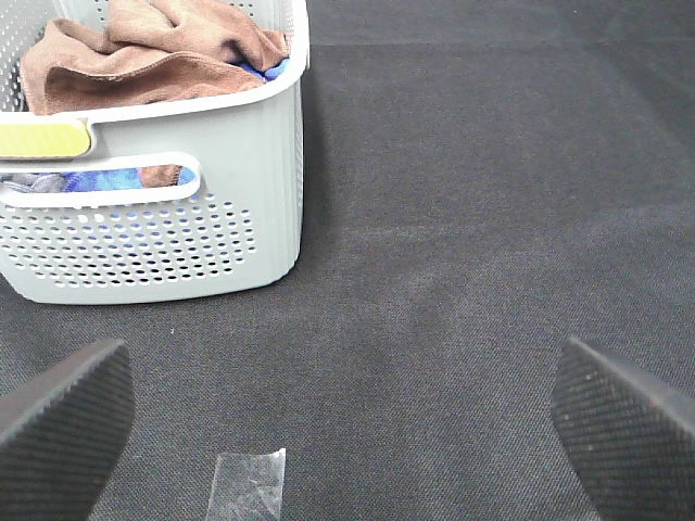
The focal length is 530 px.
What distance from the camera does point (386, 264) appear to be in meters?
0.45

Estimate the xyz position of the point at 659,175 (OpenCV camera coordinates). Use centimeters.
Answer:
(30.6, -6.0, 52.7)

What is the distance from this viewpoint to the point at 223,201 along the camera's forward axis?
349mm

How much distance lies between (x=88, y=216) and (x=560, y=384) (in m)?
0.31

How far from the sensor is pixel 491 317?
1.363ft

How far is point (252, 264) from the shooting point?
0.40 meters

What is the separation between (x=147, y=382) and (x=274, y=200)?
0.512 feet

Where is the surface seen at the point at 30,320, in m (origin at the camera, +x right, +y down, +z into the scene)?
(-0.239, 0.064, 0.411)

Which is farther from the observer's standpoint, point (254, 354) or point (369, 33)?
point (369, 33)

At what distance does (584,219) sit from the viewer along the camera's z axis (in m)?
0.49

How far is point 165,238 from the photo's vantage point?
14.37 inches

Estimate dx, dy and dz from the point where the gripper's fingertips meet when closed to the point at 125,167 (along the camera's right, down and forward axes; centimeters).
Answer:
(-12.6, -7.1, 18.9)

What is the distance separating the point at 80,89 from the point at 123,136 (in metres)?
0.19

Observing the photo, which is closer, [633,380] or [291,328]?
[633,380]

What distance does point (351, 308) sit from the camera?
420mm

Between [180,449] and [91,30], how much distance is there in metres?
0.43

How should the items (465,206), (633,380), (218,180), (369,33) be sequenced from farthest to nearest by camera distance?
(369,33), (465,206), (218,180), (633,380)

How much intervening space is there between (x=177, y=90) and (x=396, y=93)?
0.836 feet

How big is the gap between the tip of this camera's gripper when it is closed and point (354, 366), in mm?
274

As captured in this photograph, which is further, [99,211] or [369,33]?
[369,33]

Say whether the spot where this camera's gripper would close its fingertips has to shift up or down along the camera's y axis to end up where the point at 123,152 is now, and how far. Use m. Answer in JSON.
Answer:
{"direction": "up", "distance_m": 0.079}

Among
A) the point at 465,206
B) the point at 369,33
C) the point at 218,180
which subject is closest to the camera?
the point at 218,180

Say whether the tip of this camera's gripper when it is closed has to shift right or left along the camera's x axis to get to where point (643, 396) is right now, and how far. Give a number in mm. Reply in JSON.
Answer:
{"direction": "right", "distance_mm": 51}

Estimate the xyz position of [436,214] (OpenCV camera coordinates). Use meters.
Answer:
(0.083, -0.021, 0.490)

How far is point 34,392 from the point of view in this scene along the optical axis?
91mm

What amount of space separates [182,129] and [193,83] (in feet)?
0.63

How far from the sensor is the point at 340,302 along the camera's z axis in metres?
0.42
